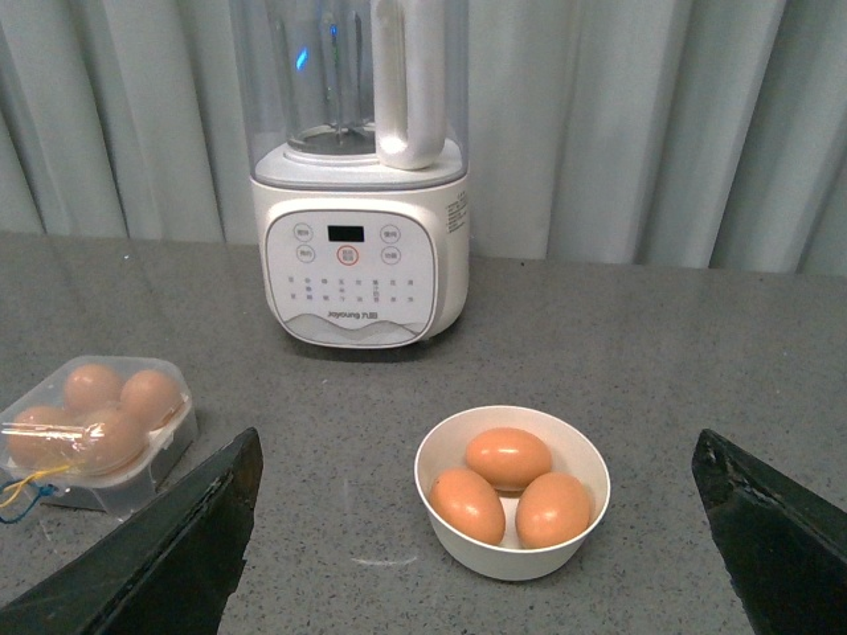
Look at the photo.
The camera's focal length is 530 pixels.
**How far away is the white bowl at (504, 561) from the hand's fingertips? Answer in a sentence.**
The white bowl at (504, 561) is 222 millimeters away.

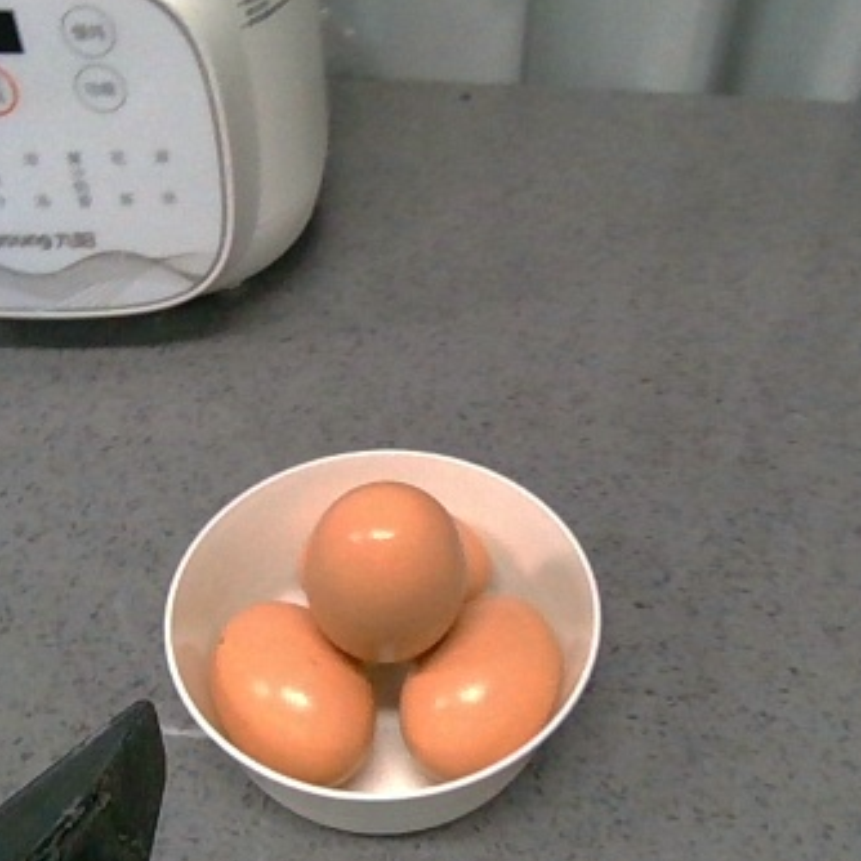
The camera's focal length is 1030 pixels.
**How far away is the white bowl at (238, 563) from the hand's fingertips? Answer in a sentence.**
The white bowl at (238, 563) is 222 millimeters away.

